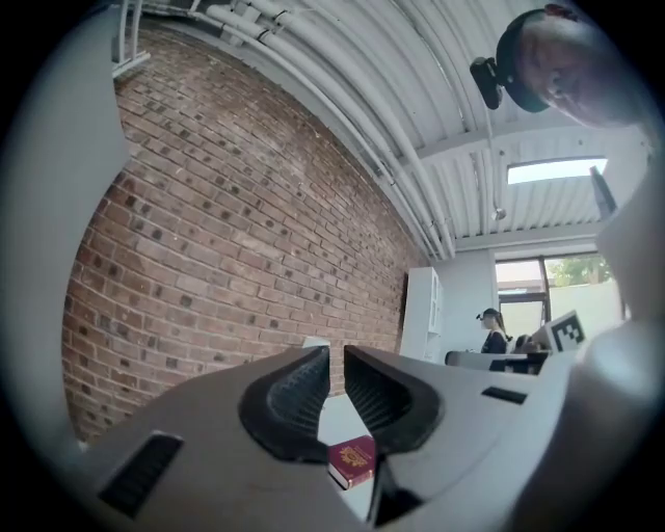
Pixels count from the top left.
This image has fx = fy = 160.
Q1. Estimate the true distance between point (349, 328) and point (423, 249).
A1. 2.075 meters.

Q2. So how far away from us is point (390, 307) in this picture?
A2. 1.377 meters.

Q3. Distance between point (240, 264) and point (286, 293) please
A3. 0.242 meters.

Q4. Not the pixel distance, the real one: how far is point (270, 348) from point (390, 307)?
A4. 1.110 meters.

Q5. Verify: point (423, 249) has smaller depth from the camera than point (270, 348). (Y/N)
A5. N.

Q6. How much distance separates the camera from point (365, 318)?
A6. 1.095 meters.

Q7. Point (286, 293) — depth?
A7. 0.699 meters.

